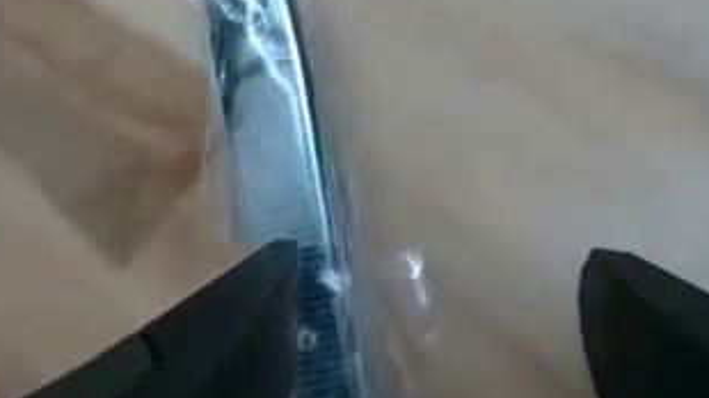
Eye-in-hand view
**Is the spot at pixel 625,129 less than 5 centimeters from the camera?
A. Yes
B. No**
B

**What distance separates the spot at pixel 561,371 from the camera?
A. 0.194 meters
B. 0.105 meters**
B

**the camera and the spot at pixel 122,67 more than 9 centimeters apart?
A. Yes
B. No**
A

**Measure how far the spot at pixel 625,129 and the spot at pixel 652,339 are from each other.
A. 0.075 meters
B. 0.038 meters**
B

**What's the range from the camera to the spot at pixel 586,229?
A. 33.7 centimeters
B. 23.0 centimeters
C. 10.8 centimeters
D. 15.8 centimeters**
C

